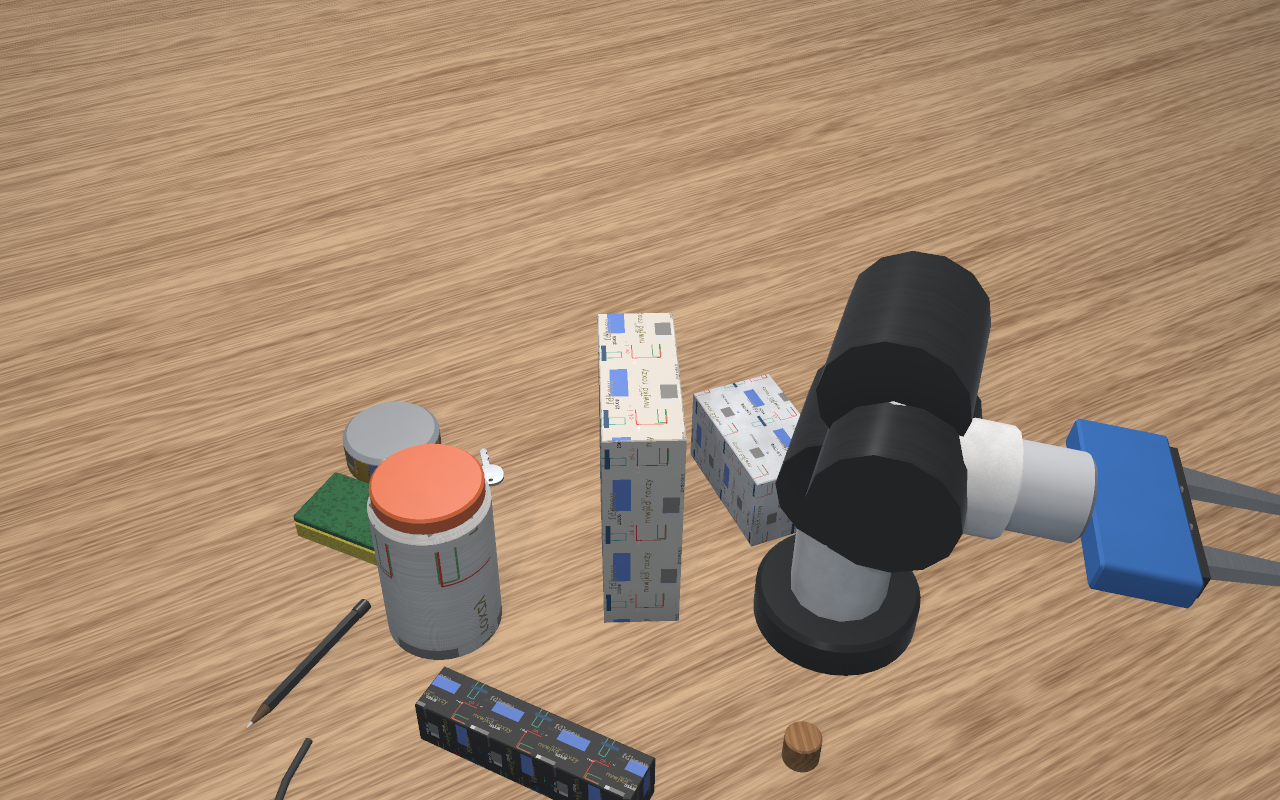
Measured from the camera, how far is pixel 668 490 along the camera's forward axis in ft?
2.920

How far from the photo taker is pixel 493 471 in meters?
1.108

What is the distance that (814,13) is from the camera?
189.7cm

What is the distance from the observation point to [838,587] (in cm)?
91.7

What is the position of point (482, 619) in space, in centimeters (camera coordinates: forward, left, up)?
(93.8, 11.9, -16.5)

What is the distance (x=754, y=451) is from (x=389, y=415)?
0.332 m

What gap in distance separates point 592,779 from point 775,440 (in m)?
0.338

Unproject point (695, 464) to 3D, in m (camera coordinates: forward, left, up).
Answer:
(1.122, -0.050, -0.058)

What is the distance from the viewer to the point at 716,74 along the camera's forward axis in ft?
5.686

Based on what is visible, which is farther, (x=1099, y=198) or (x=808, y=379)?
(x=1099, y=198)

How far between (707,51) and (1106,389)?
83.9 centimetres

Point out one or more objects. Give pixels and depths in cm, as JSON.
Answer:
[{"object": "box", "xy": [745, 451], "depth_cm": 102.8}, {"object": "cylinder", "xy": [802, 746], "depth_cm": 86.6}]

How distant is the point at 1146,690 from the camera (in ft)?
3.070

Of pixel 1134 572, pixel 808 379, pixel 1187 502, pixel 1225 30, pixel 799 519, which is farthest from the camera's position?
pixel 1225 30

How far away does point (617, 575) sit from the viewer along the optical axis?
945 mm

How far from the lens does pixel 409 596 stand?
2.957 feet

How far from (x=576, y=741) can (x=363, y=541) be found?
0.272 meters

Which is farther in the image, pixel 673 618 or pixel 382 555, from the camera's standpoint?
pixel 673 618
